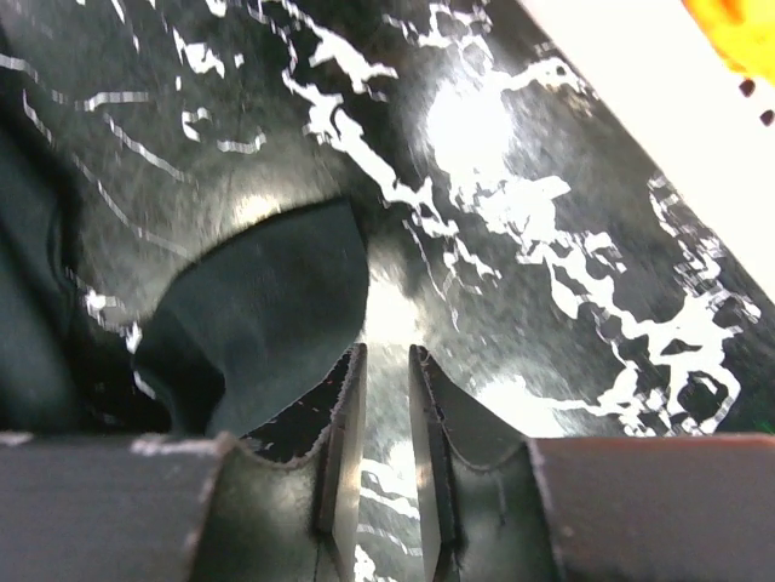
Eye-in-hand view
Identify whether the black fabric located at [254, 324] is left or right of the gripper in the image. -> Left.
What's the z-distance of the black fabric located at [254, 324] from the camera? -> 0.160 m.
